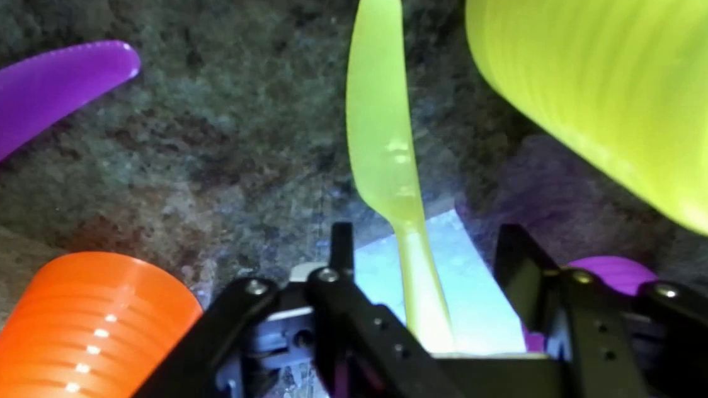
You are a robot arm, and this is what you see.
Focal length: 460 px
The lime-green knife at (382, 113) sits 6.0in from the camera.
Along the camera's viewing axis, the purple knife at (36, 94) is 5.7in out.
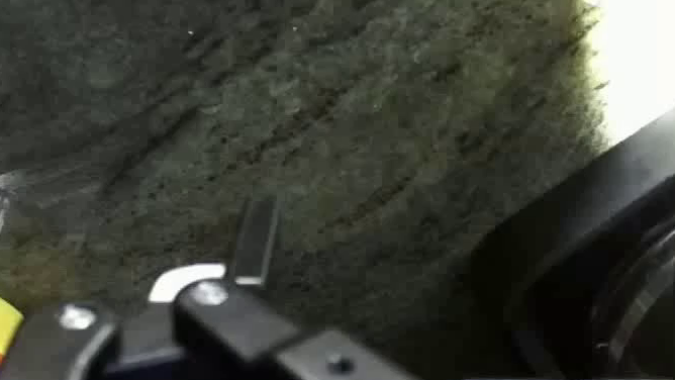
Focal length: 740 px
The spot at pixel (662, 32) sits 13.7in from the camera.
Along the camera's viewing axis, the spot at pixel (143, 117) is 12.5in out.
